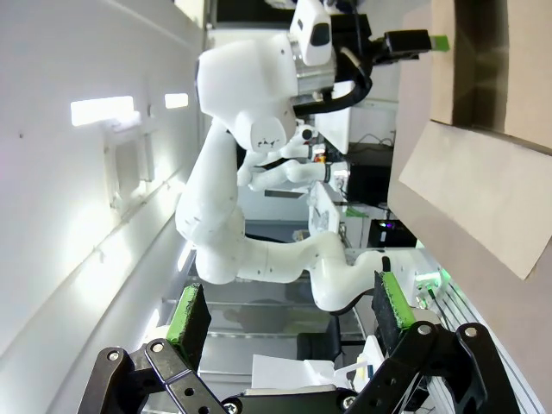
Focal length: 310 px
Input: Is it the surface at (174, 15) or the surface at (354, 374) that's closer to the camera?
(a) the surface at (174, 15)
(b) the surface at (354, 374)
Output: b
Input: how far away is the surface at (258, 224) from the camera in this shot
(a) 2.76 m
(b) 1.45 m
(c) 5.27 m
Output: c
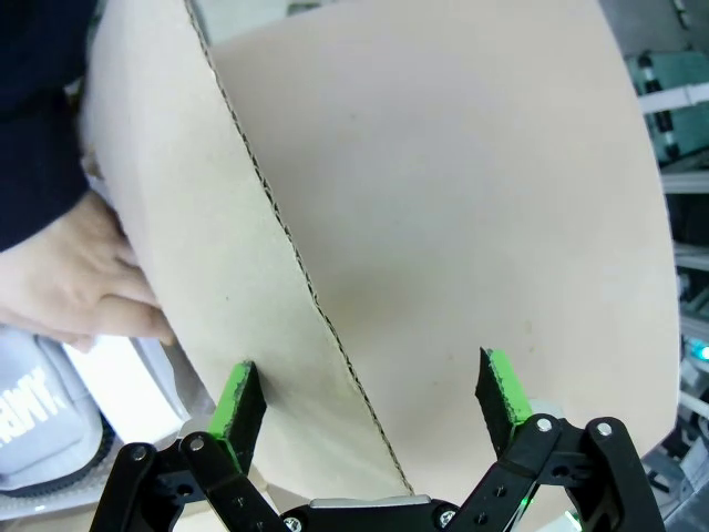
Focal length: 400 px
Input: Is it the surface at (389, 20) or the surface at (617, 331) that's closer to the camera?
(a) the surface at (389, 20)
(b) the surface at (617, 331)
Output: a
Input: how far away is the surface at (557, 124) from the camera in this shot
(a) 0.64 m
(b) 0.15 m
(c) 1.32 m
(d) 0.31 m
Output: d
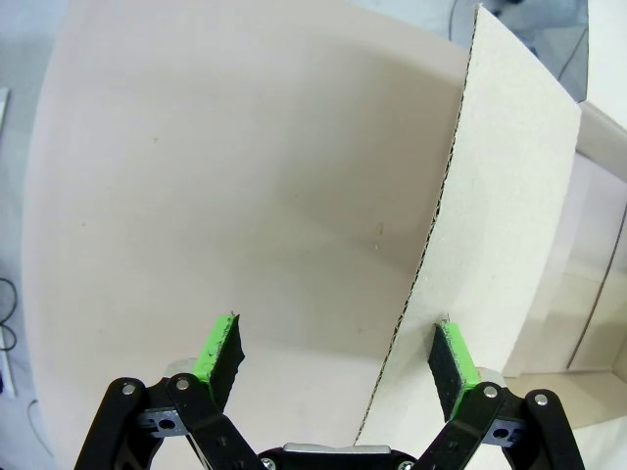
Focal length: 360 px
Input: Is it the surface at (288, 280) or the surface at (399, 381) that's closer to the camera?
(a) the surface at (399, 381)
(b) the surface at (288, 280)
Output: a
Input: how far away is the surface at (128, 207) from the camera in this shot
(a) 0.49 m
(b) 0.26 m
Output: b
